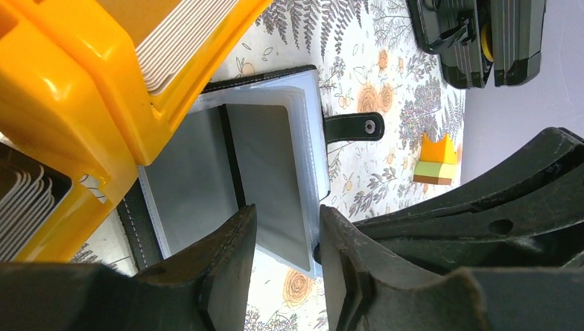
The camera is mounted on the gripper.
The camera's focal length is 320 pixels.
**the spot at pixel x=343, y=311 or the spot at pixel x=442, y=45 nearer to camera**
the spot at pixel x=343, y=311

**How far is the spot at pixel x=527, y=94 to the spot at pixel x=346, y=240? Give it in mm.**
593 millimeters

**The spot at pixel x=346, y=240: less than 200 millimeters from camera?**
yes

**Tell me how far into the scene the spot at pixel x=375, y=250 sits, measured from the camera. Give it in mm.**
90 millimeters

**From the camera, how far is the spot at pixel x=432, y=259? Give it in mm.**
138 millimeters

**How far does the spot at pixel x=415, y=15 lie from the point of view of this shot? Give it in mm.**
358 millimeters

